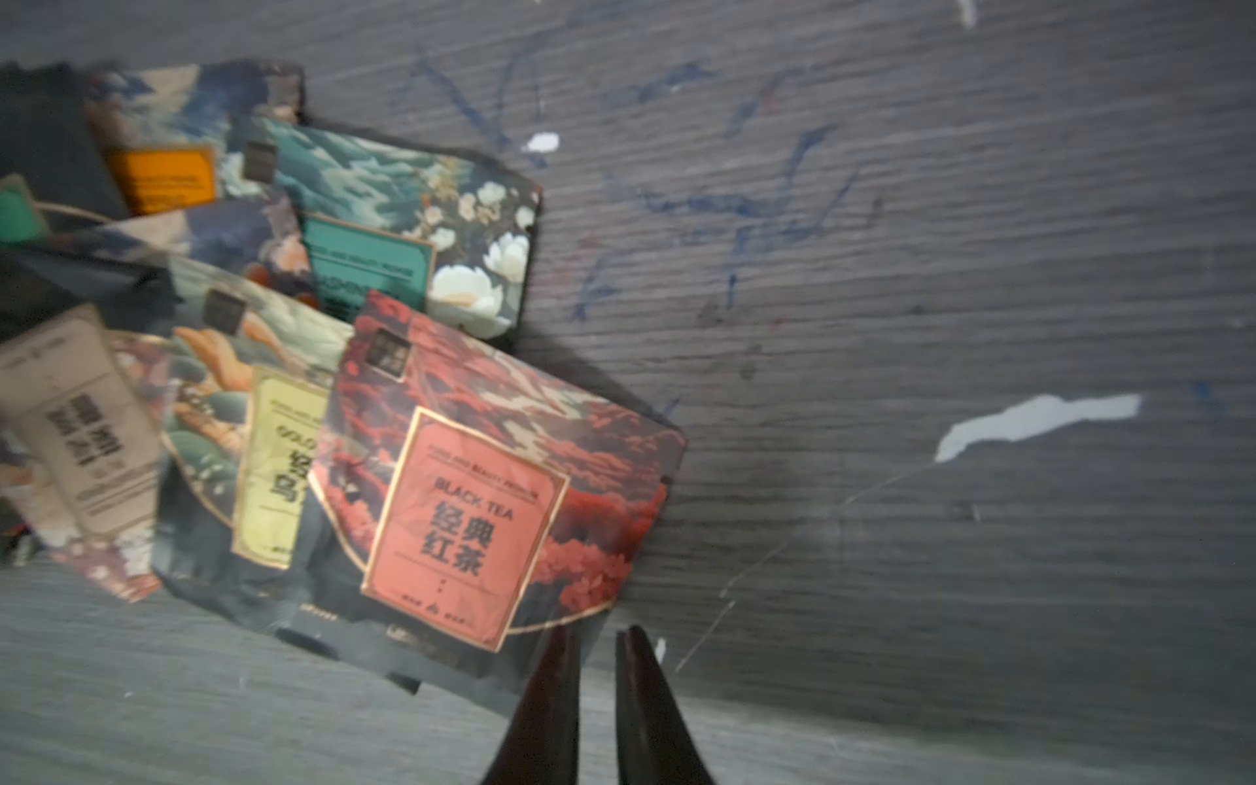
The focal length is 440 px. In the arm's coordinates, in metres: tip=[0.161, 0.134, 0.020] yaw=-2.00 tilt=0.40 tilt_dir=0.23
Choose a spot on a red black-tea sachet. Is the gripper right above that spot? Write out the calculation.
Red black-tea sachet: pixel (475, 504)
Spot straight below the gripper: (620, 624)
Offset right in the image: about -0.030 m
Offset up in the image: about 0.029 m
Image right, in the arm's axes = (cos(yaw), sin(yaw)) = (cos(-2.00), sin(-2.00)) = (-0.416, -0.909)
Image up, in the arm's axes = (-sin(yaw), cos(yaw)) = (0.909, -0.416)
Move = offset right * image right + offset up * image up = -0.030 * (-0.416, -0.909) + 0.029 * (0.909, -0.416) = (0.039, 0.015) m
Goal = tip + move = (0.161, 0.134) + (0.039, 0.015) = (0.200, 0.149) m
Distance to move = sqrt(0.039^2 + 0.015^2) = 0.042 m
Lined up (within 0.02 m)? 0.042 >= 0.02, so no
